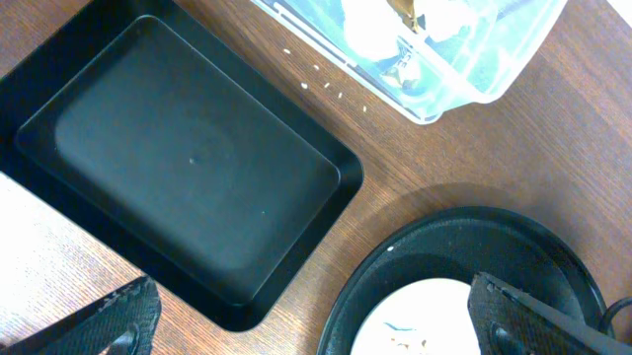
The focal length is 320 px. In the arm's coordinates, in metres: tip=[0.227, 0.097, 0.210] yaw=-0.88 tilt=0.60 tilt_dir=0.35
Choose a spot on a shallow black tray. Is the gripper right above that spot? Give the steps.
Shallow black tray: pixel (156, 142)
Spot straight below the gripper: (264, 236)
Gap right in the image ≈ -0.101 m
Gap up in the image ≈ 0.088 m
Image right, in the arm's axes = (cos(yaw), sin(yaw)) = (cos(-0.88), sin(-0.88)) = (0.637, -0.771)
Image up, in the arm's axes = (-sin(yaw), cos(yaw)) = (0.771, 0.637)
Move = gap right × image right + gap up × image up = -0.101 × (0.637, -0.771) + 0.088 × (0.771, 0.637) = (0.004, 0.134) m
Goal = tip + move = (0.227, 0.097) + (0.004, 0.134) = (0.231, 0.231) m
Length of the move = √(0.004² + 0.134²) = 0.134 m
Lined up (within 0.02 m)? 0.134 ≥ 0.02, so no
